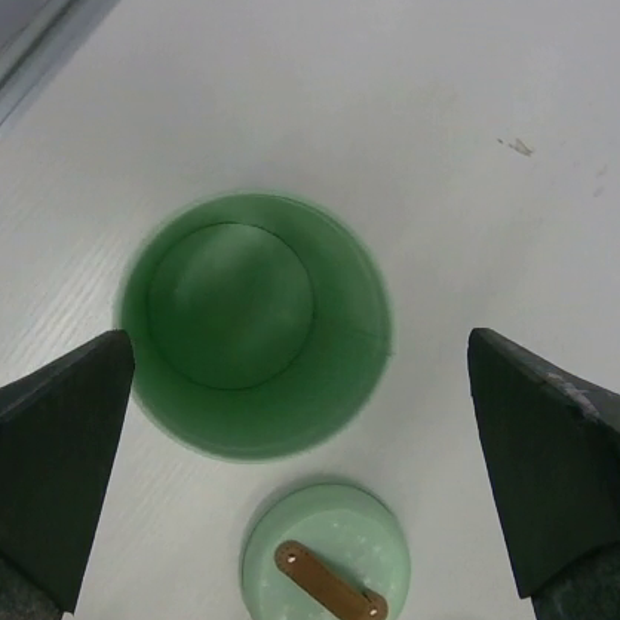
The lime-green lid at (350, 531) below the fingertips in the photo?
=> Yes.
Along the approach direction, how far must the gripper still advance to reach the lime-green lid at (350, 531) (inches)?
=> Around 0.8 in.
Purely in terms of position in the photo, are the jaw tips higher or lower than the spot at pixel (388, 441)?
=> Higher.
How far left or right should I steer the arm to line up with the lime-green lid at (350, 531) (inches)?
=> Right by 1.2 in.
